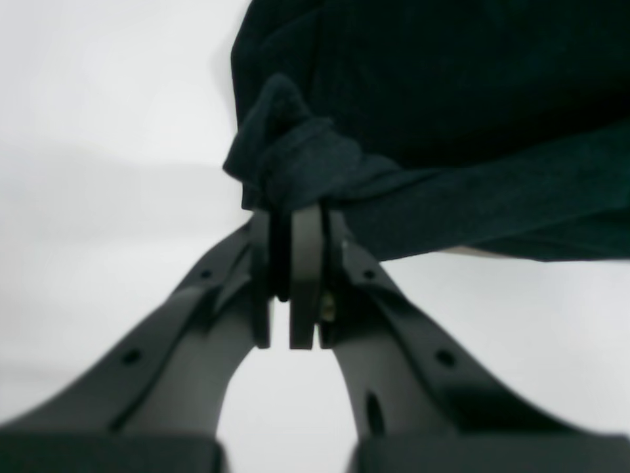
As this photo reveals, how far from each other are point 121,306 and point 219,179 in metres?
0.120

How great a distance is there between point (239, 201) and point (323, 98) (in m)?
0.087

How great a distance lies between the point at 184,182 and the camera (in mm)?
244

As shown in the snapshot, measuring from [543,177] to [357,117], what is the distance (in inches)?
3.93

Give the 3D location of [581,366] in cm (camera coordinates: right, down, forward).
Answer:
(16.1, 7.9, 22.4)

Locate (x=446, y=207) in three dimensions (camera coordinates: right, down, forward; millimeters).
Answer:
(66, -15, 185)

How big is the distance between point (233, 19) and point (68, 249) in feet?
0.667

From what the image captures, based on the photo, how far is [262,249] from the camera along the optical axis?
9.2 cm

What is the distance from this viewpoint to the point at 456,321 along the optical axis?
230 mm

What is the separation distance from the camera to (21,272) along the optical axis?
10.31 inches

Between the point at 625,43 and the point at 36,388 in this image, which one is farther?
the point at 36,388

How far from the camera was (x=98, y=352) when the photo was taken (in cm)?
25.8

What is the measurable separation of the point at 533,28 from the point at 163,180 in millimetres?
236

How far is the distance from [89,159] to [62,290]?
10.1 centimetres

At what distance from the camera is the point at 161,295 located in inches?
9.88

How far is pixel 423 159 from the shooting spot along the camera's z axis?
207 mm

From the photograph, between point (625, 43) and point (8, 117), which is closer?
point (625, 43)

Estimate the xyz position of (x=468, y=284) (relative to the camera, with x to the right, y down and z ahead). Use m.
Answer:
(0.096, 0.030, 0.230)

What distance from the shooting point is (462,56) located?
194 mm

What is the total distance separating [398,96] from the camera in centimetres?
20.2
